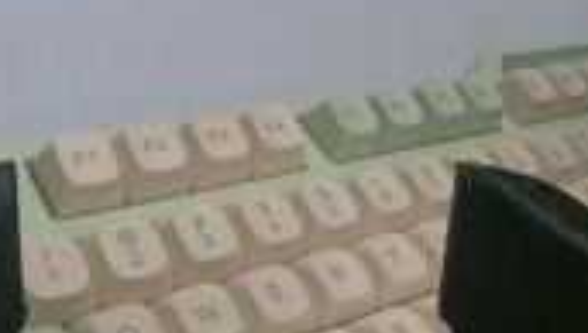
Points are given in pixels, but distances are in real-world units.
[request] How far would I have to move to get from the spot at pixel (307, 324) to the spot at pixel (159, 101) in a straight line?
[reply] around 12.3 centimetres
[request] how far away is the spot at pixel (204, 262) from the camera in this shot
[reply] around 16.4 centimetres
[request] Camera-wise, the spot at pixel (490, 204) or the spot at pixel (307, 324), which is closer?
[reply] the spot at pixel (490, 204)
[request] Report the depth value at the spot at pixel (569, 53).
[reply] around 32.9 centimetres
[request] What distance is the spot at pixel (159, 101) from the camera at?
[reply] around 26.3 centimetres
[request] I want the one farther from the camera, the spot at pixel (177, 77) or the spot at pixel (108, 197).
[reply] the spot at pixel (177, 77)
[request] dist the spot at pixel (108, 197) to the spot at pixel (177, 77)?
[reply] around 11.6 centimetres
